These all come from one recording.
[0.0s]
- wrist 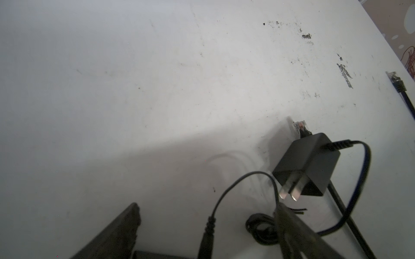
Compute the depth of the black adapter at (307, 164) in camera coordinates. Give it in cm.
about 11.7 centimetres
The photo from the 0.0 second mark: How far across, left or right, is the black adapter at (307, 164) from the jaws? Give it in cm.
8.2 centimetres to the right
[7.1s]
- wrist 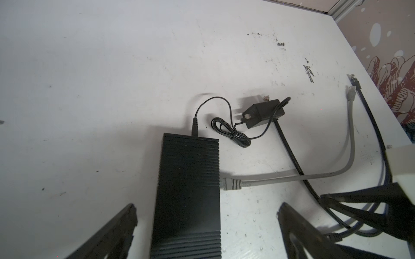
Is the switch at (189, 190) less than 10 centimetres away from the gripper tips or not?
yes
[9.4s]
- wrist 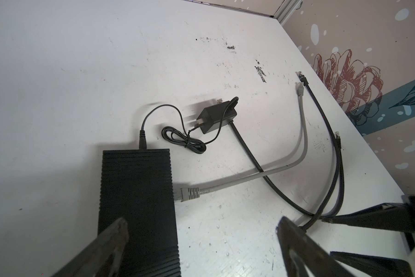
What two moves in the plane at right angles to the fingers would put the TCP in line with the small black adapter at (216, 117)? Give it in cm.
2.4 centimetres to the right / 1.1 centimetres up
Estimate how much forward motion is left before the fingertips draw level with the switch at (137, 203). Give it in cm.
about 4.2 centimetres
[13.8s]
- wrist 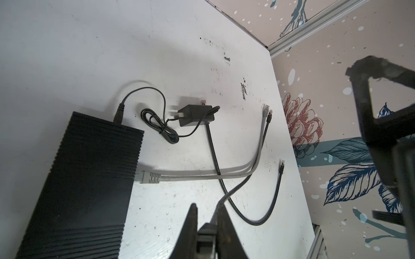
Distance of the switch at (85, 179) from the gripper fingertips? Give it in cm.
about 11.1 centimetres
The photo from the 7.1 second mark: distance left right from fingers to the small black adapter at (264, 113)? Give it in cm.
8.3 centimetres to the right
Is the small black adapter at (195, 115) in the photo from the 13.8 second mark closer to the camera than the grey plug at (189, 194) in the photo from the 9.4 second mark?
no
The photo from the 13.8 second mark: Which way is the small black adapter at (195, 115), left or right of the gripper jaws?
left
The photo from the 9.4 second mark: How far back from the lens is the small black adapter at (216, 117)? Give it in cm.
about 21.6 centimetres
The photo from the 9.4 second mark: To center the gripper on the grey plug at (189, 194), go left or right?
left
